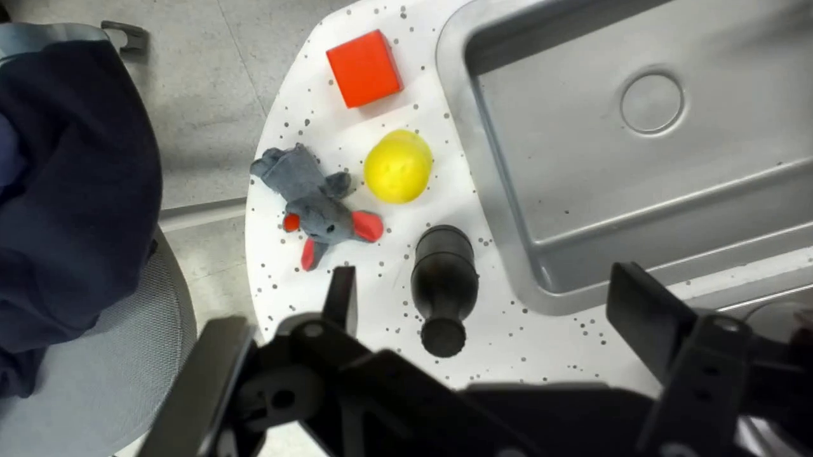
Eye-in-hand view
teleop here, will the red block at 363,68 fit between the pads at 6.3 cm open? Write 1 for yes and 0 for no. 1
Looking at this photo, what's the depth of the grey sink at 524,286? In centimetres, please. Along the camera's viewing axis, the grey sink at 524,286 is 27.8 cm out.
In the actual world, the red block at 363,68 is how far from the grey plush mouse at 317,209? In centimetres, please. The actual distance between the red block at 363,68 and the grey plush mouse at 317,209 is close to 7.5 cm.
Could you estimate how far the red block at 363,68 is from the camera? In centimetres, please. From the lens, the red block at 363,68 is about 23.1 cm away.
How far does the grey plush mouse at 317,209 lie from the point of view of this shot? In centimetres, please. The grey plush mouse at 317,209 sits 24.5 cm from the camera.
